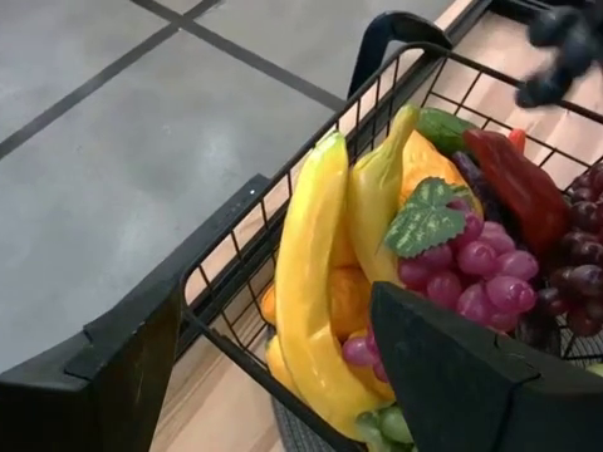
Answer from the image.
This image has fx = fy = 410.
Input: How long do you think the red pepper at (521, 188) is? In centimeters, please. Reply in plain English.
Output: A ruler laid along the red pepper at (521, 188) would read about 8.2 centimeters.
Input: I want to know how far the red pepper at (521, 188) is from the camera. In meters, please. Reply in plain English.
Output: The distance between the lens and the red pepper at (521, 188) is 0.258 meters.
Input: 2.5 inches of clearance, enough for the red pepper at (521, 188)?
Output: Yes
